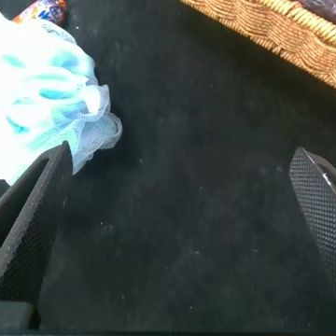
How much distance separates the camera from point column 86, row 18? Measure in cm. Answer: 31.2 cm or so.
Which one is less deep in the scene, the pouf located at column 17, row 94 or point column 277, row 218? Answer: That's the pouf located at column 17, row 94.
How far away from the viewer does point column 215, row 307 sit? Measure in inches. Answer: About 10.1 in.
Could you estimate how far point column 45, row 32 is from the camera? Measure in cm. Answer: About 22.6 cm from the camera.
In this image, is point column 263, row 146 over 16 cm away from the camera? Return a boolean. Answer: true
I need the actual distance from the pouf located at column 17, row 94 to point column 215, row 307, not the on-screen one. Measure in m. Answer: Around 0.227 m, point to point.
